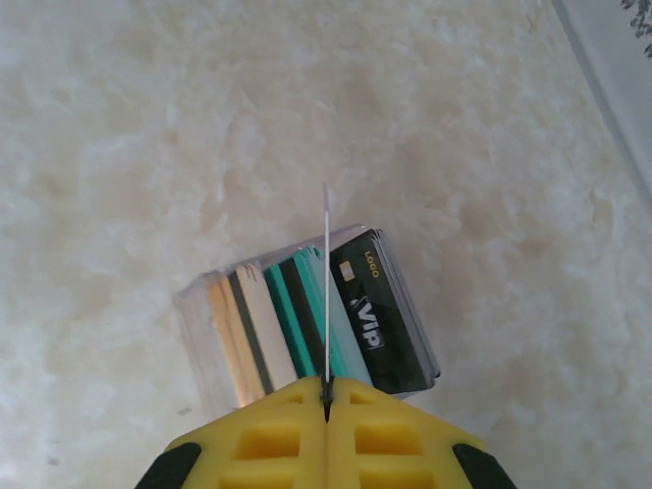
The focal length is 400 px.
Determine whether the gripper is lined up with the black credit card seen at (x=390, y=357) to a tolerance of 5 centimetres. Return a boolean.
False
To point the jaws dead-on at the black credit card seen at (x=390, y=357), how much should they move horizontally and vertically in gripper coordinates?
1.4 inches to the right; 3.1 inches down
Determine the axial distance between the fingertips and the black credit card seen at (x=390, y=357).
4.2 inches
